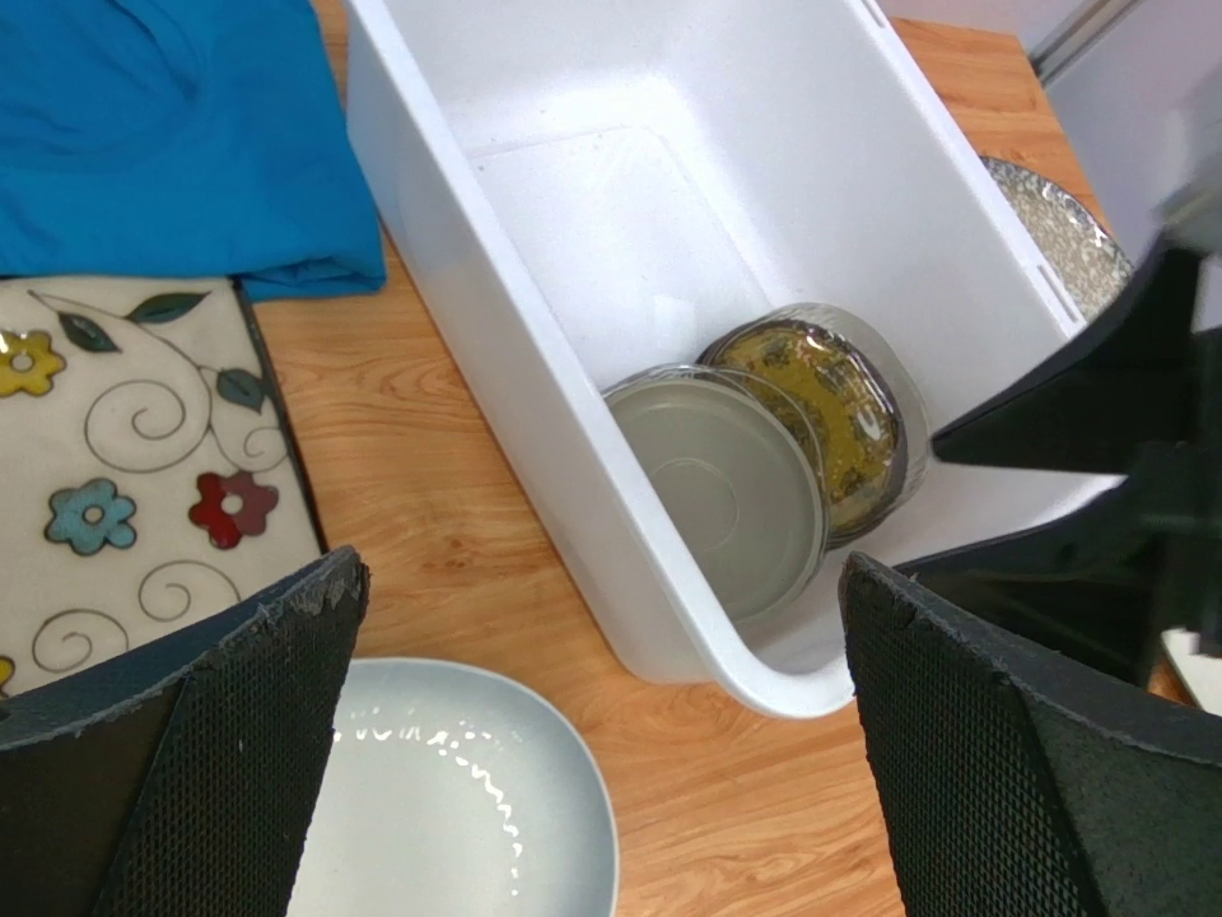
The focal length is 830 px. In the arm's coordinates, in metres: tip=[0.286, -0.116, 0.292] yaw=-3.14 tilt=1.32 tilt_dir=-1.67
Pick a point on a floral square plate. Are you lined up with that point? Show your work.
Floral square plate: pixel (46, 498)
Where the gripper would land if lowered vertically: (389, 732)
Offset right in the image ≈ -0.162 m
Offset up in the image ≈ 0.091 m
Image right, in the arm's axes = (cos(yaw), sin(yaw)) = (cos(-3.14), sin(-3.14)) = (-1.000, -0.002)
Image up, in the arm's axes = (-sin(yaw), cos(yaw)) = (0.002, -1.000)
Move = offset right × image right + offset up × image up = -0.162 × (-1.000, -0.002) + 0.091 × (0.002, -1.000) = (0.162, -0.091) m
New position = tip + move = (0.286, -0.116) + (0.162, -0.091) = (0.448, -0.207) m
Distance to move = √(0.162² + (-0.091)²) = 0.186 m
Lined up (within 0.02 m)? 0.186 ≥ 0.02, so no
